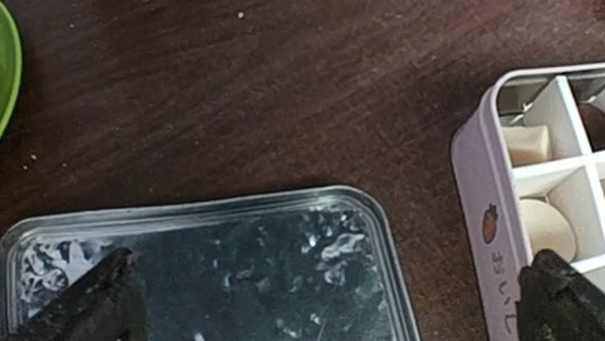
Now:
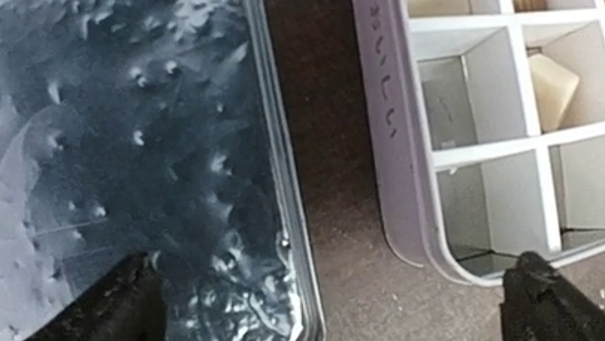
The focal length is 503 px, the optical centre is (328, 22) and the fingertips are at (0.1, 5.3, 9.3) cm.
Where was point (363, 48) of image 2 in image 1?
[484, 285]
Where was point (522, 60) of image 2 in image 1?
out of view
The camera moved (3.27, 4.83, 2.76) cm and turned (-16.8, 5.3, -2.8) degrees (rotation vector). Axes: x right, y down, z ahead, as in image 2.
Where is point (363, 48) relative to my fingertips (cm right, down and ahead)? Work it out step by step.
Match in image 1: (484, 285)
Lens distortion: too large to triangulate
Depth ~ 20.8 cm
Right of the camera = (x - centre x) * depth / focal length = (363 - 328) * 20.8 / 503 = 1.4 cm
Down from the camera = (y - centre y) * depth / focal length = (48 - 22) * 20.8 / 503 = 1.1 cm
Offset = (right, down, depth) - fingertips = (1.4, 1.1, 20.8) - (0.1, 5.3, 9.3) = (1.3, -4.2, 11.5) cm
Between the fingers? no
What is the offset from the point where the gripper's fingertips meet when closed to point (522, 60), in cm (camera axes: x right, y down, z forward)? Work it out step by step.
Match in image 1: out of view, so can't triangulate
Depth ~ 17.2 cm
Right of the camera ~ 7.0 cm
Down from the camera ~ 1.4 cm
Offset = (right, down, depth) - fingertips = (7.0, 1.4, 17.2) - (0.1, 5.3, 9.3) = (6.9, -3.9, 7.9) cm
Between the fingers? no
